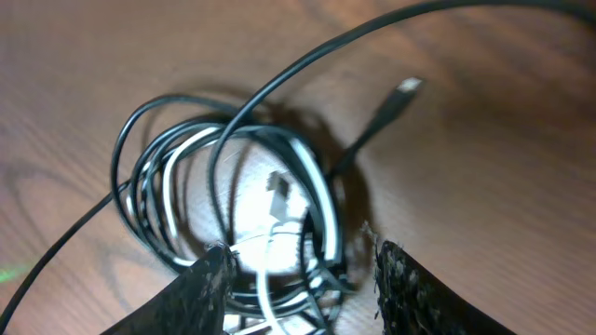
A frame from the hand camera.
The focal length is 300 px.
Query: Need the closer of the spot at (92, 72) and the spot at (532, 115) to the camera.
Result: The spot at (532, 115) is in front.
Query: How far does the spot at (279, 303) lie from the point of view of this shot?
Result: The camera is 164 millimeters from the spot at (279, 303).
Query: So how far away from us is the spot at (567, 140) in this picture?
Result: I'd estimate 136 millimeters.
Query: What's the distance to the spot at (471, 241) from the camera position?
Result: Close to 153 millimeters.
Query: Check whether the distance from the camera to the spot at (442, 50) exceeds 90 millimeters.
Result: Yep
